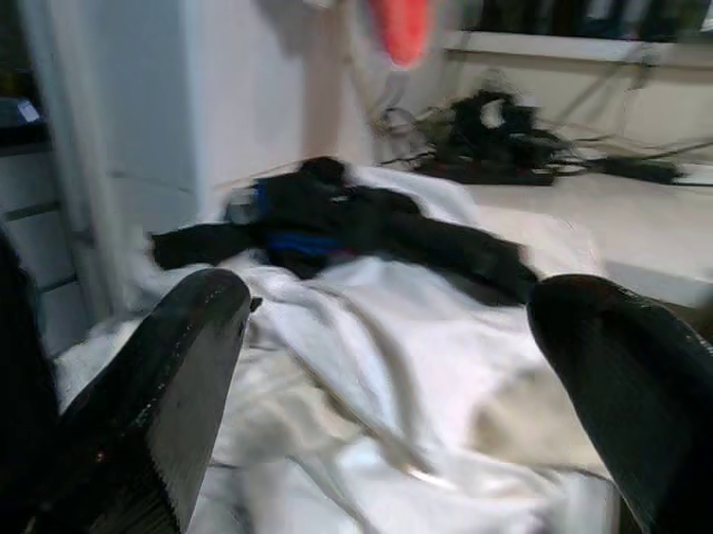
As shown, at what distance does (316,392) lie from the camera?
24.6 cm

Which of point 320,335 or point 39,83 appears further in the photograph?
point 39,83

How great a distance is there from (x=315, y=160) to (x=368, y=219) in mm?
90

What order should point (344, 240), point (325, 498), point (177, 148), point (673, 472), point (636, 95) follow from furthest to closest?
1. point (636, 95)
2. point (177, 148)
3. point (344, 240)
4. point (325, 498)
5. point (673, 472)

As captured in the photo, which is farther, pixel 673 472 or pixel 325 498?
pixel 325 498

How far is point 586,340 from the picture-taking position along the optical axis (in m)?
0.082

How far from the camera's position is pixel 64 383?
10.34 inches

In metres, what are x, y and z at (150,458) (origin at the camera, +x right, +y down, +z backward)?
(-0.027, 0.026, -0.060)

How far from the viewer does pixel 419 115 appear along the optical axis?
84.0 centimetres

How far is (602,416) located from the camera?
0.261 feet

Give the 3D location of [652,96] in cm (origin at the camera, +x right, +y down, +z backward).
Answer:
(55.9, -30.8, -83.5)

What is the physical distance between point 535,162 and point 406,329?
632mm

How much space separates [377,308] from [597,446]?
18.3 centimetres

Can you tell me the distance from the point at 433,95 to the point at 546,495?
781 mm

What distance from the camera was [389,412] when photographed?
233 millimetres

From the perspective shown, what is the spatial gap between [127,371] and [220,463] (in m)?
0.211

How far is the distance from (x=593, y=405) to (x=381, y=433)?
0.162m

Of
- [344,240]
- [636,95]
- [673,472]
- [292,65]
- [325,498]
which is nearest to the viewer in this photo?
[673,472]

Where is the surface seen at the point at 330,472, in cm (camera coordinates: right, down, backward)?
(-1.1, 11.0, -23.5)

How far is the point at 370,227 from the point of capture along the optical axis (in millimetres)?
291

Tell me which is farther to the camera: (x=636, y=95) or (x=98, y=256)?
(x=636, y=95)

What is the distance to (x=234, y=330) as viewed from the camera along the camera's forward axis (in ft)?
0.306

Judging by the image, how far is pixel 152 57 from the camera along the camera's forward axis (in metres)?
0.397
